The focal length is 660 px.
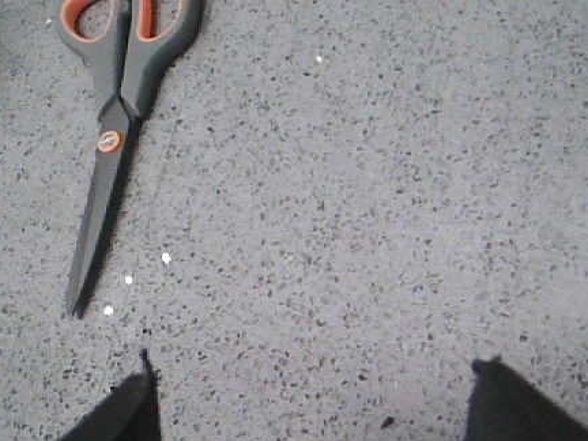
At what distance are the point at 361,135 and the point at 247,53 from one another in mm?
78

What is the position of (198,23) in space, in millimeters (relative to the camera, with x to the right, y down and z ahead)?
(-47, -97, 336)

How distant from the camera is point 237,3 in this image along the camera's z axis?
0.335 m

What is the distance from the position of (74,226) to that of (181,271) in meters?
0.061

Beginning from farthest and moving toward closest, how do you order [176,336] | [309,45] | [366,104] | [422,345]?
[309,45] > [366,104] > [176,336] > [422,345]

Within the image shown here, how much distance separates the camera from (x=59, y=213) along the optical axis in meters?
0.305

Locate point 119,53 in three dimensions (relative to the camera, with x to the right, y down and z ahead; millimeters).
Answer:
(-84, -80, 328)

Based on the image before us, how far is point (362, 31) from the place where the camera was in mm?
301

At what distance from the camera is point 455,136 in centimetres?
26.1

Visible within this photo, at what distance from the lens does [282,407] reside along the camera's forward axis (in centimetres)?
23.2

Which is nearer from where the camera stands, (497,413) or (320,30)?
(497,413)

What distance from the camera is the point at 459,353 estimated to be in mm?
222

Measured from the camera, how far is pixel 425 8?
0.297 meters

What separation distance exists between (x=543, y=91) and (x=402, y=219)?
0.248 feet

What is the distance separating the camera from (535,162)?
24.6 centimetres

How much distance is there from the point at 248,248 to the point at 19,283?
104mm

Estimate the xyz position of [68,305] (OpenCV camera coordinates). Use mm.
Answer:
(-91, 35, 274)

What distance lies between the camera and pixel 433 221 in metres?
0.247

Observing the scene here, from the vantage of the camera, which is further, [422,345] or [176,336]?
[176,336]

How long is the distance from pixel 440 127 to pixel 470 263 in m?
0.061

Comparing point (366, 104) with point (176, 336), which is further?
point (366, 104)

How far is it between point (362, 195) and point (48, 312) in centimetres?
13.9

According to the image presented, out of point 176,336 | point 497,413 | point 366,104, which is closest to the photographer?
point 497,413
